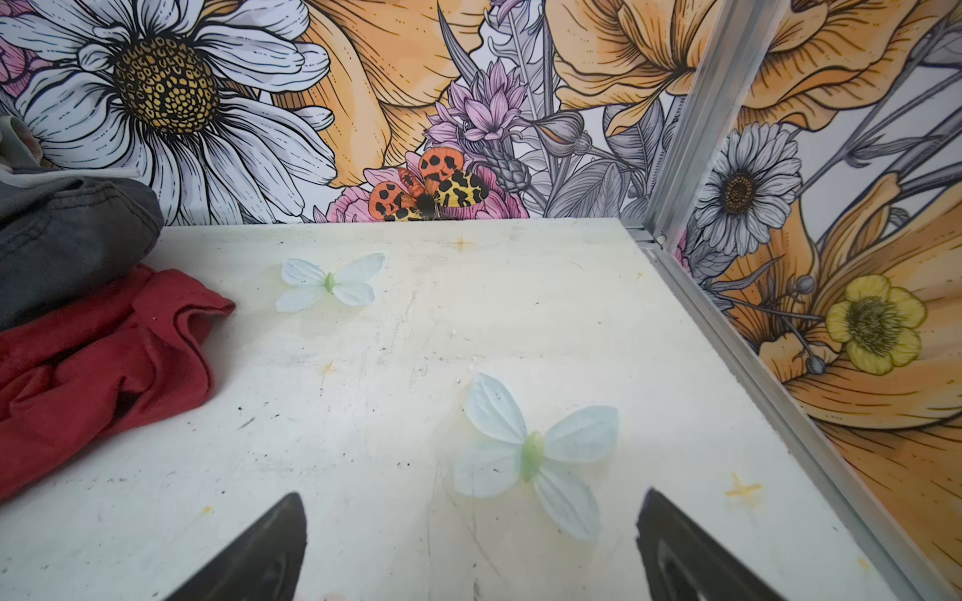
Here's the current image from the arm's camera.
TCP aim correction toward the grey garment at (78, 226) ... 25.4 centimetres to the left; 3.9 centimetres up.
left/right shift for the red garment at (105, 368) ... 22.8 centimetres to the left.
